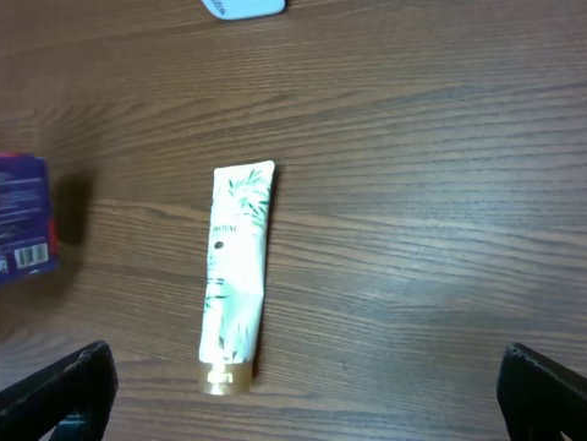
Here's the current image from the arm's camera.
> Depth ordering question: pixel (539,91) in front of the barcode at (31,259) relative to the camera?
Yep
> Would you say pixel (535,65) lies more than 60 cm from where the camera is?
Nope
> camera to pixel (263,375) distance pls
In centimeters, please. Number only.
37.7
> farther from camera: pixel (453,266) or pixel (26,230)?
pixel (26,230)
> How far does the camera sit from pixel (539,145) in centimeters? Number only.
31.6
> how far away is pixel (203,177) from the camera in this shot
In centimeters, please. Number only.
42.9
> Any idea how far pixel (453,266) is from pixel (539,91) in centimeters? Number only.
16.2
